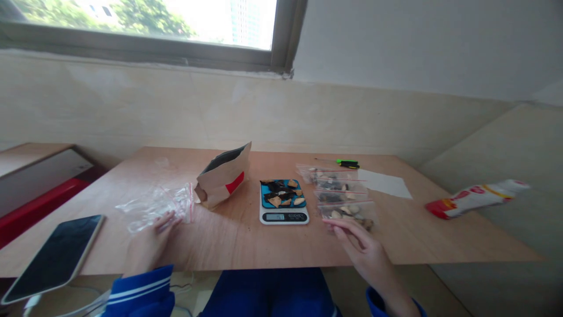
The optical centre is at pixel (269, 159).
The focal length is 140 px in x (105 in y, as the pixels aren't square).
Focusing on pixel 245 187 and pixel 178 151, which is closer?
pixel 245 187

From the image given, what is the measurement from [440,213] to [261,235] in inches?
21.08

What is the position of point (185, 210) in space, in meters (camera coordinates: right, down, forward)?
(-0.225, 0.184, 0.378)

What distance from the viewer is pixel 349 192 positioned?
0.44 meters

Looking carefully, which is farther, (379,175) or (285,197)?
(379,175)

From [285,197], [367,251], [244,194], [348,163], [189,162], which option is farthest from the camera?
[348,163]

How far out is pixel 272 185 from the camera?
17.14 inches

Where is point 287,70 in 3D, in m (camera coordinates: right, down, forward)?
(0.057, -0.358, 0.425)

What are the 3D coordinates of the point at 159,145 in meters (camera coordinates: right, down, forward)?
(-0.487, -0.085, 0.624)

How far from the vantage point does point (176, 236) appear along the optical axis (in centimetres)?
32.8

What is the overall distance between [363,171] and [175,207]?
685 millimetres

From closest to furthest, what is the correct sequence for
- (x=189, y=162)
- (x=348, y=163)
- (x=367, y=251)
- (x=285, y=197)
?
1. (x=367, y=251)
2. (x=285, y=197)
3. (x=189, y=162)
4. (x=348, y=163)

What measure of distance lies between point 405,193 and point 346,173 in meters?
0.24

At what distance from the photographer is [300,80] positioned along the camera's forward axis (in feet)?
1.46

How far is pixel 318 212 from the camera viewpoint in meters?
0.40

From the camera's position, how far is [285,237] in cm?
34.3

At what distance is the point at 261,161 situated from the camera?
2.033 ft

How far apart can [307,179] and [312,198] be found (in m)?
0.08

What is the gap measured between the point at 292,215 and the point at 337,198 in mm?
156

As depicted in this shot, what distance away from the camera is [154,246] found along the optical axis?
0.25m

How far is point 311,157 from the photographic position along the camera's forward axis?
0.65 metres

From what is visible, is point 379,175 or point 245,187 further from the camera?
point 379,175

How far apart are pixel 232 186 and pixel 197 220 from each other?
15.4 centimetres
